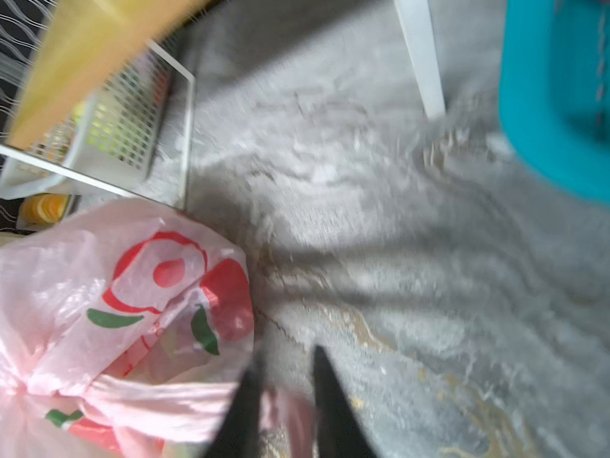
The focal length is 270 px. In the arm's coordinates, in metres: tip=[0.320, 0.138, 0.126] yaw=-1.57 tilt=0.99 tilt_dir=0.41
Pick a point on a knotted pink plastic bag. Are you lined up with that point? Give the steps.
Knotted pink plastic bag: pixel (113, 308)
Where the gripper would land if it went straight down: (372, 346)
Gap right in the image ≈ -0.110 m
Gap up in the image ≈ 0.022 m
Image right, in the arm's axes = (cos(yaw), sin(yaw)) = (cos(-1.57), sin(-1.57)) = (0.001, -1.000)
Image up, in the arm's axes = (-sin(yaw), cos(yaw)) = (1.000, 0.001)
Move = gap right × image right + gap up × image up = -0.110 × (0.001, -1.000) + 0.022 × (1.000, 0.001) = (0.022, 0.110) m
Target = tip + move = (0.320, 0.138) + (0.022, 0.110) = (0.342, 0.248) m
Distance to move = √(0.022² + 0.110²) = 0.112 m
Lined up (within 0.02 m)? 0.112 ≥ 0.02, so no
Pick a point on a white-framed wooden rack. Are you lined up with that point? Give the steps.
White-framed wooden rack: pixel (113, 33)
Where the gripper would land if it went straight down: (372, 346)
Gap right in the image ≈ -0.070 m
Gap up in the image ≈ 0.144 m
Image right, in the arm's axes = (cos(yaw), sin(yaw)) = (cos(-1.57), sin(-1.57)) = (0.001, -1.000)
Image up, in the arm's axes = (-sin(yaw), cos(yaw)) = (1.000, 0.001)
Move = gap right × image right + gap up × image up = -0.070 × (0.001, -1.000) + 0.144 × (1.000, 0.001) = (0.144, 0.070) m
Target = tip + move = (0.320, 0.138) + (0.144, 0.070) = (0.464, 0.208) m
Distance to move = √(0.144² + 0.070²) = 0.160 m
Lined up (within 0.02 m)? 0.160 ≥ 0.02, so no
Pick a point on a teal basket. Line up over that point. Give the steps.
Teal basket: pixel (587, 117)
Where the gripper would land if it went straight down: (372, 346)
Gap right in the image ≈ 0.141 m
Gap up in the image ≈ 0.114 m
Image right, in the arm's axes = (cos(yaw), sin(yaw)) = (cos(-1.57), sin(-1.57)) = (0.001, -1.000)
Image up, in the arm's axes = (-sin(yaw), cos(yaw)) = (1.000, 0.001)
Move = gap right × image right + gap up × image up = 0.141 × (0.001, -1.000) + 0.114 × (1.000, 0.001) = (0.114, -0.141) m
Target = tip + move = (0.320, 0.138) + (0.114, -0.141) = (0.434, -0.003) m
Distance to move = √(0.114² + (-0.141)²) = 0.181 m
Lined up to begin with (within 0.02 m)? 0.181 ≥ 0.02, so no
